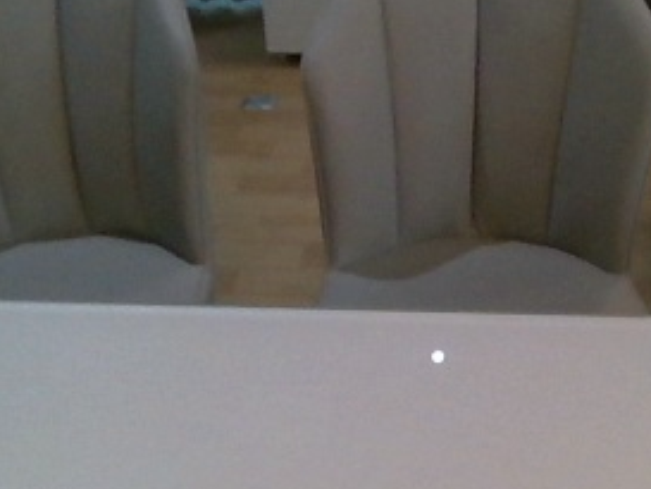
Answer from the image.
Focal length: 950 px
- measured depth of the spot at pixel (490, 46): 3.9 ft
- the spot at pixel (332, 277) z-depth: 4.1 ft
- estimated depth of the spot at pixel (170, 153): 4.1 ft
- the spot at pixel (387, 120) range from camera: 4.0 ft
- nearest pick (the spot at pixel (633, 206), the spot at pixel (48, 473)): the spot at pixel (48, 473)
